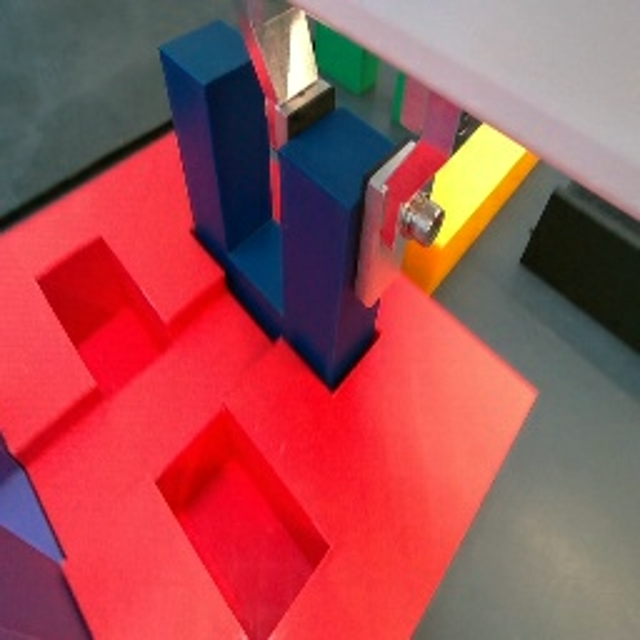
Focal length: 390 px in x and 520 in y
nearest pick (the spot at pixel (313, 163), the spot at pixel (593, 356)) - the spot at pixel (313, 163)
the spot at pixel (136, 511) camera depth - 139 mm
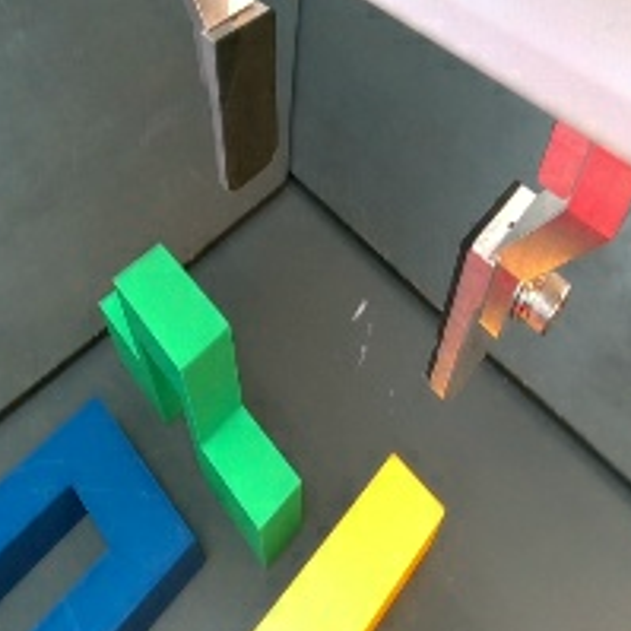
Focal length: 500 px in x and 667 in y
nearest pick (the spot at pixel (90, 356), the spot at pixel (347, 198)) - the spot at pixel (90, 356)
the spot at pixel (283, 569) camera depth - 282 mm
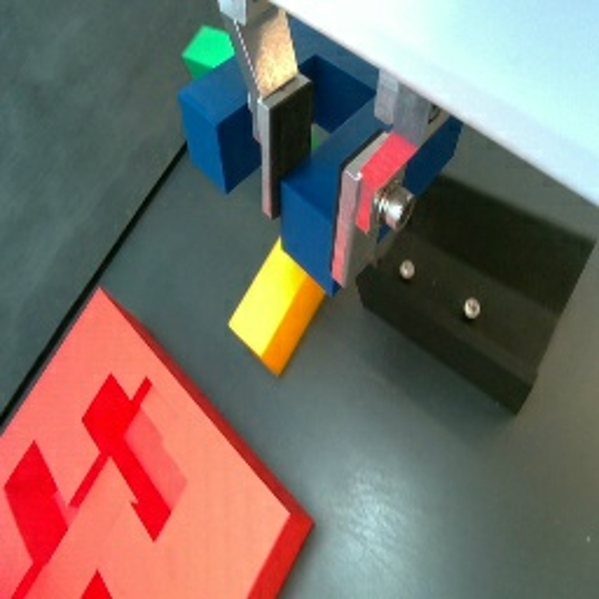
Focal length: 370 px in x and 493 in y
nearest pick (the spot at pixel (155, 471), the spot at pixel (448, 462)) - the spot at pixel (448, 462)
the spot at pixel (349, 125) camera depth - 168 mm
